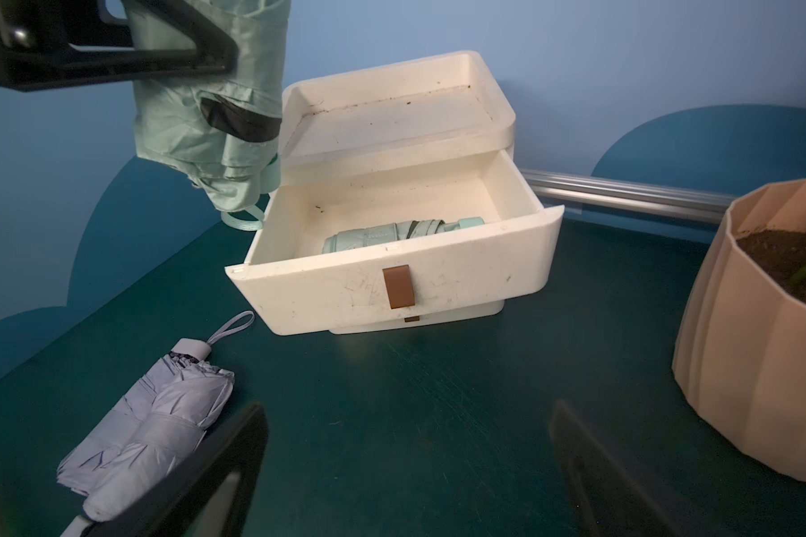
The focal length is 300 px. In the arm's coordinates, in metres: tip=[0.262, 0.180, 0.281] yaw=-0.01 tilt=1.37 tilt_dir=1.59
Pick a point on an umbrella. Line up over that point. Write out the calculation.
Umbrella: at (184, 381)
Going straight down, the gripper lands: below the image
Error right in the image ≈ -0.310 m
Error up in the image ≈ 0.160 m
Image right, in the arm's axes = (cos(yaw), sin(yaw)) = (cos(-0.01), sin(-0.01)) = (1.000, -0.010)
Image up, in the arm's axes = (-sin(yaw), cos(yaw)) = (0.010, 1.000)
Move = error right × image right + error up × image up = -0.310 × (1.000, -0.010) + 0.160 × (0.010, 1.000) = (-0.308, 0.163) m
Target = tip + move = (0.262, 0.180) + (-0.308, 0.163) = (-0.046, 0.343) m
Length of the move = √((-0.308)² + 0.163²) = 0.348 m
Already lined up (within 0.02 m)? 0.348 ≥ 0.02, so no
